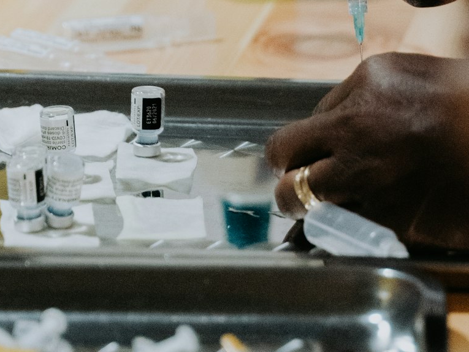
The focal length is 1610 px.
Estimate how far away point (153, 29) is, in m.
0.84
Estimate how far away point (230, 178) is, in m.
0.68
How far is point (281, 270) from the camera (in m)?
0.58
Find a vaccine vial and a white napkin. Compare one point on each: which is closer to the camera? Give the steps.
Vaccine vial: pixel (27, 187), depth: about 63.5 cm
White napkin: pixel (28, 128), depth: about 70.2 cm
Comparison: 63.5 < 70.2
Answer: vaccine vial
